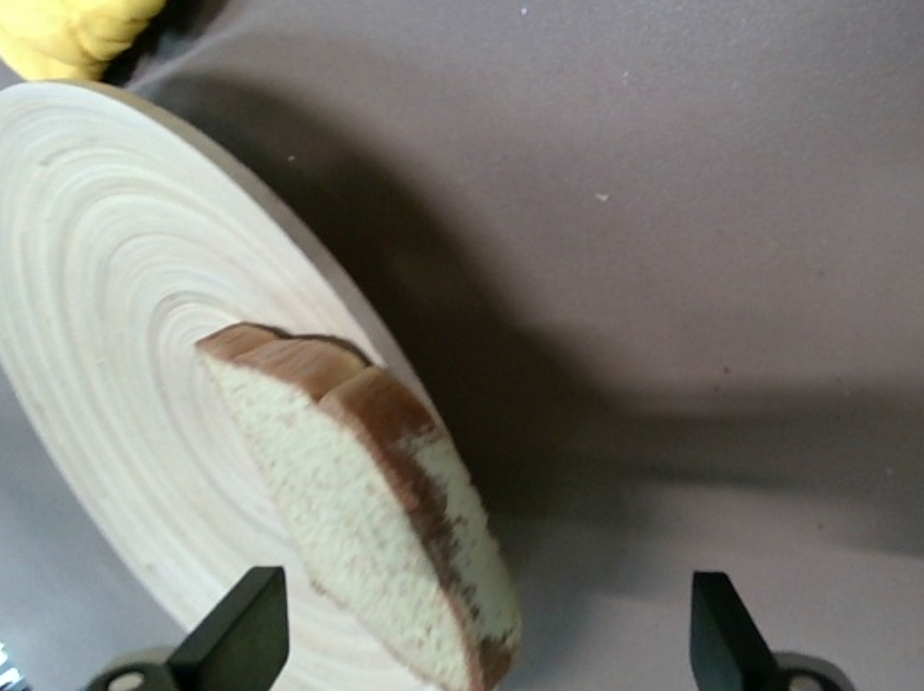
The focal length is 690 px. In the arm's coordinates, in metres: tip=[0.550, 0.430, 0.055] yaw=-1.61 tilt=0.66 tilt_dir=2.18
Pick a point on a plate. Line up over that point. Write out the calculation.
Plate: at (93, 316)
Where the gripper would land: (607, 450)
Offset right in the image: about -0.248 m
Offset up in the image: about -0.007 m (measured in the arm's xy plane; from this camera angle, the point appears above the landing spot)
Image right, in the arm's axes = (cos(yaw), sin(yaw)) = (cos(-1.61), sin(-1.61)) = (-0.039, -0.999)
Image up, in the arm's axes = (-sin(yaw), cos(yaw)) = (0.999, -0.039)
Move = offset right * image right + offset up * image up = -0.248 * (-0.039, -0.999) + (-0.007) * (0.999, -0.039) = (0.003, 0.248) m
Goal = tip + move = (0.550, 0.430) + (0.003, 0.248) = (0.553, 0.678) m
Distance to move = sqrt(0.003^2 + 0.248^2) = 0.248 m
Lined up before the move (within 0.02 m)? 0.248 >= 0.02, so no
